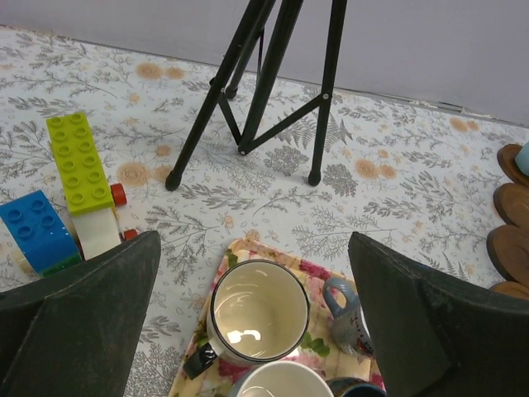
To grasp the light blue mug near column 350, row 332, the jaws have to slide right.
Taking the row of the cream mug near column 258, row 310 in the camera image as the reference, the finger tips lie above it.
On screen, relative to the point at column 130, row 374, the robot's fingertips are higher.
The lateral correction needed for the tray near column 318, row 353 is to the right.
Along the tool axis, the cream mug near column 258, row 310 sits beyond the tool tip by 5.7 centimetres.
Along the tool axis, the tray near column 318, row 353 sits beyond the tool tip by 1.8 centimetres.
